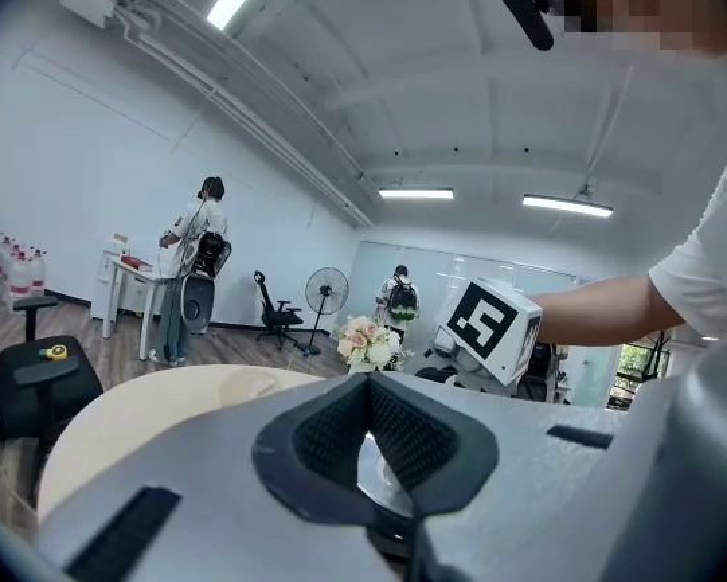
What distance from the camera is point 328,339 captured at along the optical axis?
434.5 centimetres

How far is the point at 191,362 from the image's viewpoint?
162.7cm

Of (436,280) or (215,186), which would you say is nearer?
(215,186)

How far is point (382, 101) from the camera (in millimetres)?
2202

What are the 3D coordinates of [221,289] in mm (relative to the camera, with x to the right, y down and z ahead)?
(-2105, 15, 2644)

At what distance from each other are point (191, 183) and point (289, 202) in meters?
1.626

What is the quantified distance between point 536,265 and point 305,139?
4.684 meters

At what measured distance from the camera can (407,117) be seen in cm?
238.2

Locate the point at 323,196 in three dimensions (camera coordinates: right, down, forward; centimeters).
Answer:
(-83.0, -191.8, 382.2)

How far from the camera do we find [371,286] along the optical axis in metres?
4.344

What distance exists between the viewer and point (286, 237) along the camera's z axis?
337.3 centimetres

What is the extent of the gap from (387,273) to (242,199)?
3.008m

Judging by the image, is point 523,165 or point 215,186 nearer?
point 215,186

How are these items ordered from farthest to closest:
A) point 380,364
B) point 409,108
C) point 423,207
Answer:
point 423,207 → point 409,108 → point 380,364

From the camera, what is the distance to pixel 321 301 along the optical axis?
3369 millimetres

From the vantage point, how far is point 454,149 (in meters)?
2.681

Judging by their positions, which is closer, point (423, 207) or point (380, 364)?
point (380, 364)

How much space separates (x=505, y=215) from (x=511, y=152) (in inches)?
49.83

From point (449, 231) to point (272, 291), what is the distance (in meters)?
3.524

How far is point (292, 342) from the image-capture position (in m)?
3.393

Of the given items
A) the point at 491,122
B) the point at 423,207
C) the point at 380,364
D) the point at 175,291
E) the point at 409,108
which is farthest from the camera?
the point at 423,207

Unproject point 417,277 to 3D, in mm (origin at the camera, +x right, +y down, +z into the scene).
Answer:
(1057, -257, 3896)

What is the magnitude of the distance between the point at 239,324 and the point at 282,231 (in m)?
1.721
